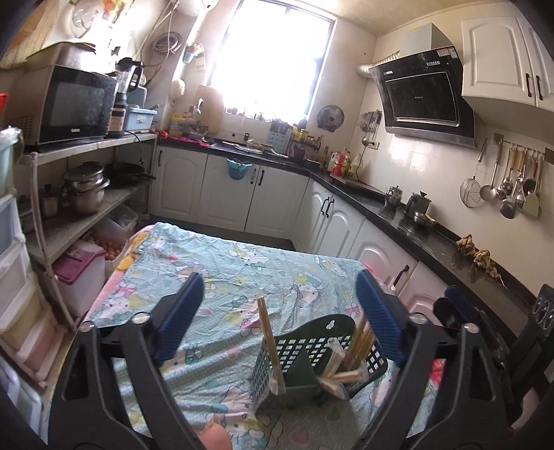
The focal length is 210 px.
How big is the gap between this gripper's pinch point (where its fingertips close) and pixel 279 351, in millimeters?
189

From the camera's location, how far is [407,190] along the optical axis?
1.314 m

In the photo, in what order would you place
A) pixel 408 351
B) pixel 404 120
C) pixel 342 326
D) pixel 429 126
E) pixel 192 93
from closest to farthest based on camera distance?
pixel 408 351
pixel 342 326
pixel 429 126
pixel 404 120
pixel 192 93

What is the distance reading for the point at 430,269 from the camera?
540 mm

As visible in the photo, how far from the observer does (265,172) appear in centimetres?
160.4

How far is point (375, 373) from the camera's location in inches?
8.65

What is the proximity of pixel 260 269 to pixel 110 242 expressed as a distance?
102.1 cm

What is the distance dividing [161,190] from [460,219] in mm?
2045

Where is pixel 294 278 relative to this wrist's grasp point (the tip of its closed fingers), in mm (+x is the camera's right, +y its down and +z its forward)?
(49, 121, 431)

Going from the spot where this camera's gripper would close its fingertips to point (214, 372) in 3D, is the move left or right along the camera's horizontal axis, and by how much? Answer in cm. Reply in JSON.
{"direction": "left", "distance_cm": 9.7}

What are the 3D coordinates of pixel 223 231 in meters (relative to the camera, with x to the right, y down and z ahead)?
(-0.439, 0.088, 1.721)

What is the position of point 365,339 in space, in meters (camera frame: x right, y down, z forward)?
(0.133, 0.179, 0.265)

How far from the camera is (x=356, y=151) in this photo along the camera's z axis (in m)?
2.022

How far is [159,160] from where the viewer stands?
140.4cm

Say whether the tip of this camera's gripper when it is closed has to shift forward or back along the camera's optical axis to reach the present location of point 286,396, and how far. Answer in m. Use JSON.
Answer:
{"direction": "forward", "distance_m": 0.062}

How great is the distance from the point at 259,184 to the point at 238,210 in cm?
27.0

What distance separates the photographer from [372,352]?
252 millimetres

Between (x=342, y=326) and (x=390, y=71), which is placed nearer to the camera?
(x=342, y=326)

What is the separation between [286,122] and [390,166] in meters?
1.121

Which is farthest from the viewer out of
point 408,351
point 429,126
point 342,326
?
point 429,126

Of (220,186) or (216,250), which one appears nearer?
(216,250)

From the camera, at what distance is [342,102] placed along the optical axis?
1964 millimetres

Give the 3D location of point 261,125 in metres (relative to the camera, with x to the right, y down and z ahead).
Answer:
(-0.145, -0.938, 1.969)

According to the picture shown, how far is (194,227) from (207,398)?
5.024 ft

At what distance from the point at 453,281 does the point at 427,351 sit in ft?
1.982

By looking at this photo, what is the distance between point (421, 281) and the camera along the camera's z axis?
0.572 metres

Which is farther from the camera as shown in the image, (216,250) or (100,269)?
(100,269)
